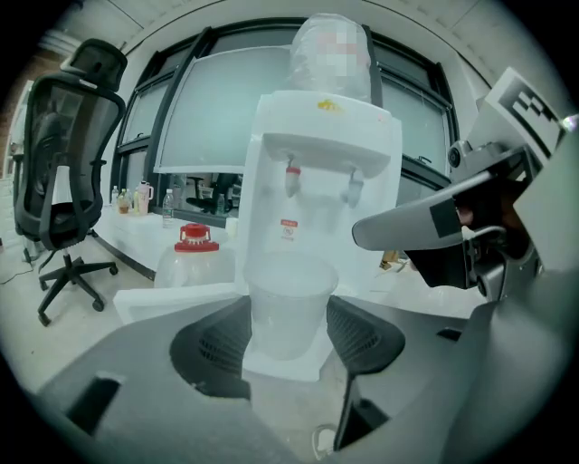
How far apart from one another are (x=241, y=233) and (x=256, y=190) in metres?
0.087

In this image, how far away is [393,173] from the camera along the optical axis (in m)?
0.212

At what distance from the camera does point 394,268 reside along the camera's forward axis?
23.98 inches

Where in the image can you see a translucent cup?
(291, 288)

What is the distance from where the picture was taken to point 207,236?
38.4 cm

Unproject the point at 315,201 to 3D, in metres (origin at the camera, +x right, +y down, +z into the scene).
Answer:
(0.049, -0.056, 0.261)

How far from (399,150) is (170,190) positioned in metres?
0.976

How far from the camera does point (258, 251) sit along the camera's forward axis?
0.279 m

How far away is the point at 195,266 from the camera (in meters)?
0.308

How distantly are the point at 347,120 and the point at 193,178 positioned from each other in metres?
1.178

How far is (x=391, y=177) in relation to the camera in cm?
21.4

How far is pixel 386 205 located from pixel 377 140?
12.3cm

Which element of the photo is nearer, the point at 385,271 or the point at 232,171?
the point at 385,271

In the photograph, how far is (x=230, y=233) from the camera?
2.288 feet

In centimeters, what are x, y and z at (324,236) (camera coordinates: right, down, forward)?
(6.8, 1.3, 26.8)

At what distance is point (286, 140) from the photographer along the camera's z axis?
0.726 ft

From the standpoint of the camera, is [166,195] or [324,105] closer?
[324,105]

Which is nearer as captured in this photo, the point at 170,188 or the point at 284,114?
the point at 284,114
